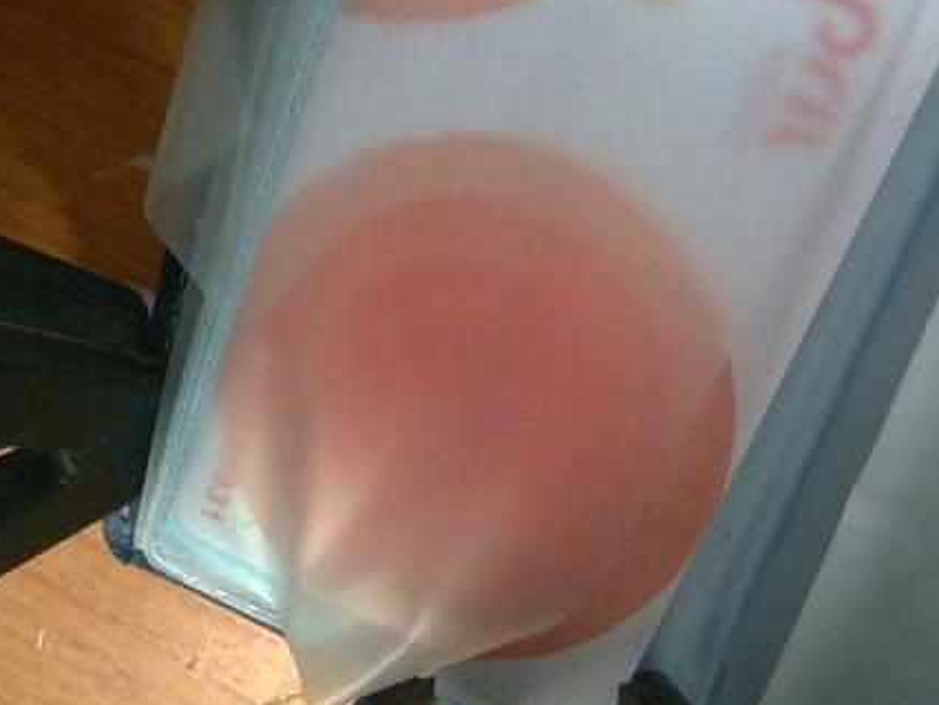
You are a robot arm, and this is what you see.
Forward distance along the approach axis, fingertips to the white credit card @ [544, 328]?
The along-axis distance from the fingertips to the white credit card @ [544, 328] works out to 0.6 cm.
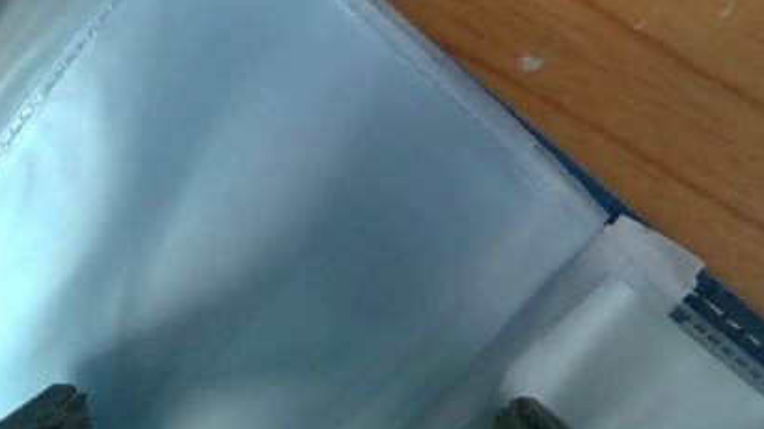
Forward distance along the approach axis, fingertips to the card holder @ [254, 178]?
The along-axis distance from the fingertips to the card holder @ [254, 178] works out to 1.3 cm.
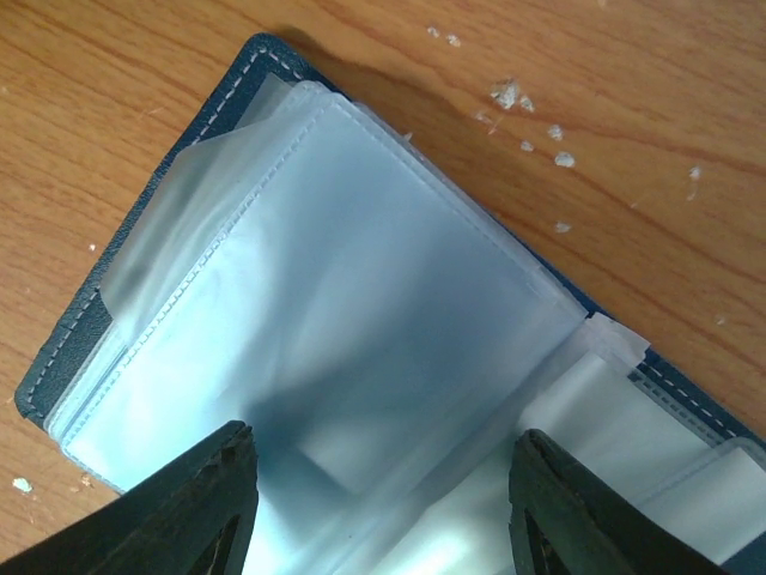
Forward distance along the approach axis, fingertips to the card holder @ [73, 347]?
The along-axis distance from the fingertips to the card holder @ [73, 347] works out to 1.9 cm.
